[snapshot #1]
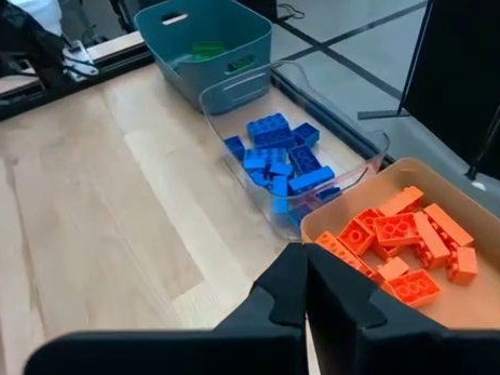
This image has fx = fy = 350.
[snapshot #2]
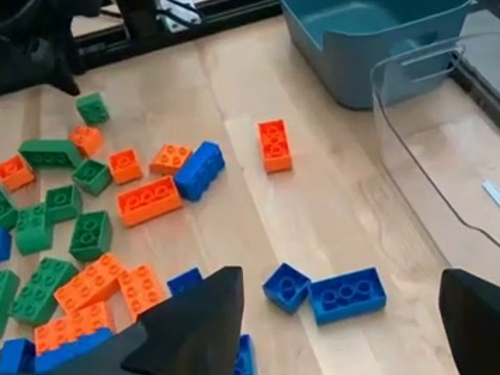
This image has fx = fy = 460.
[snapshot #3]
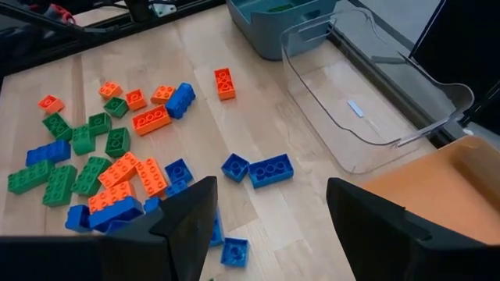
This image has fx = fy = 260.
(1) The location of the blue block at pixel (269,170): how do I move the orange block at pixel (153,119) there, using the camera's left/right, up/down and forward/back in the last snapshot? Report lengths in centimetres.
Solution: 20.5 cm right, then 8.5 cm down, then 6.6 cm back
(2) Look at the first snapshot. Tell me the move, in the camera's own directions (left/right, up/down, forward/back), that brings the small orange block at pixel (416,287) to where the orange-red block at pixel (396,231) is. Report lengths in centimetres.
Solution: 0.7 cm left, then 5.7 cm up, then 4.1 cm forward
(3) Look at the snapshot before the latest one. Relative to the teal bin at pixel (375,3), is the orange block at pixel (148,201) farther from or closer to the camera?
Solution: Closer
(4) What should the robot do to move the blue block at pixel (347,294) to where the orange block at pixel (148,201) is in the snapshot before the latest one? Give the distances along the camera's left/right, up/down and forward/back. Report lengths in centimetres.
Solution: 20.5 cm left, then 8.4 cm up, then 7.6 cm forward
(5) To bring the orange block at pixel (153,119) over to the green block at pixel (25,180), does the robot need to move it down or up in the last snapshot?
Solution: Down
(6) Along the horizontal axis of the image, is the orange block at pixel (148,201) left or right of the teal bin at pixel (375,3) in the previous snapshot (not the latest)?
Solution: Left
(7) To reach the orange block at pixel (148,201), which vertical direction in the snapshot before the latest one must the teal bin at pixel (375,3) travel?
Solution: Down
